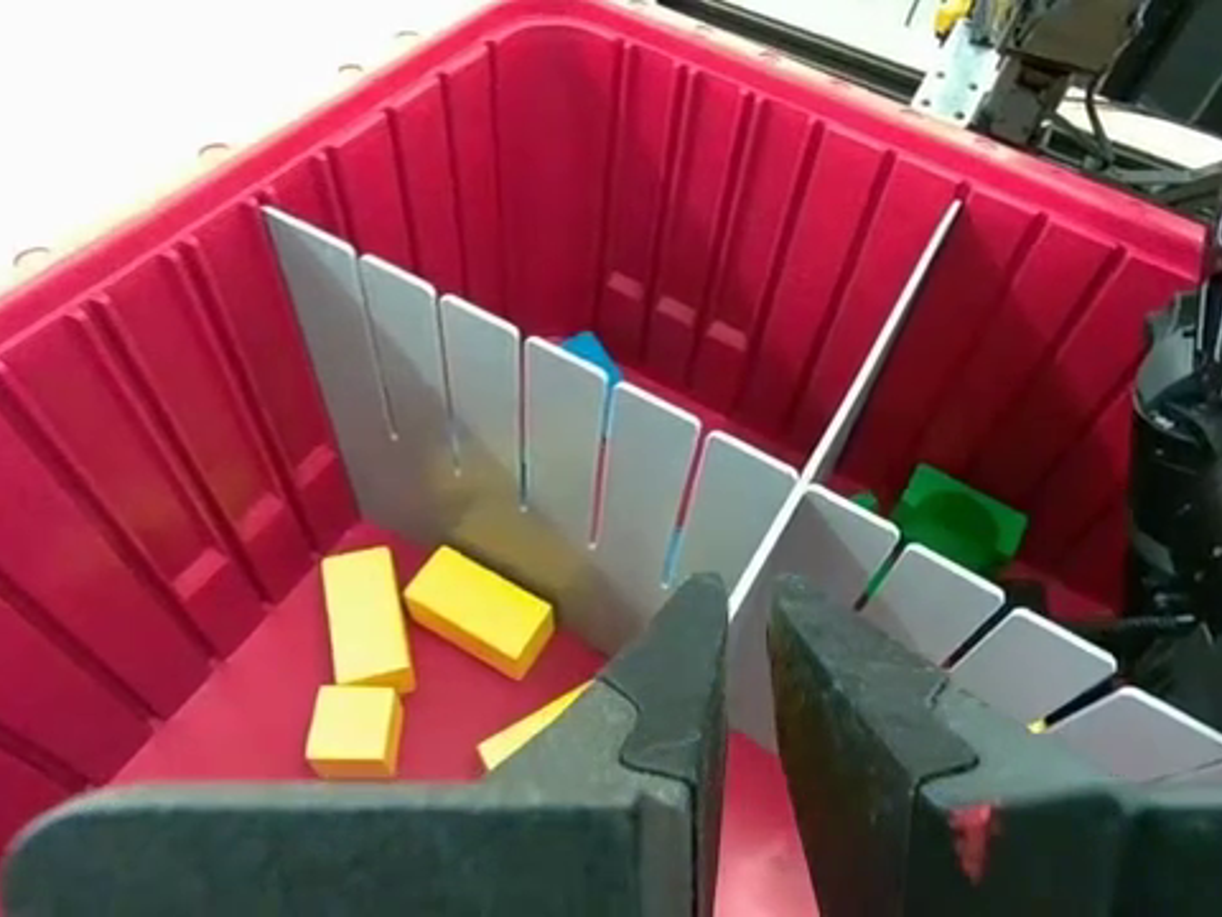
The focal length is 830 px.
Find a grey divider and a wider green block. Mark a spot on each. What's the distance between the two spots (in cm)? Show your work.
Grey divider: at (933, 602), depth ≈ 23.6 cm
Wider green block: at (950, 518), depth ≈ 41.1 cm
Difference in the image plane ≈ 6.5 cm
Depth difference = 41.1 − 23.6 = 17.5 cm
Straight-line distance = √(difference in the image plane² + depth difference²) = √(6.5² + 17.5²) = 18.7 cm
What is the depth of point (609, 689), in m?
0.072
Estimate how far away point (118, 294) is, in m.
0.234
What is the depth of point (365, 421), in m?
0.329
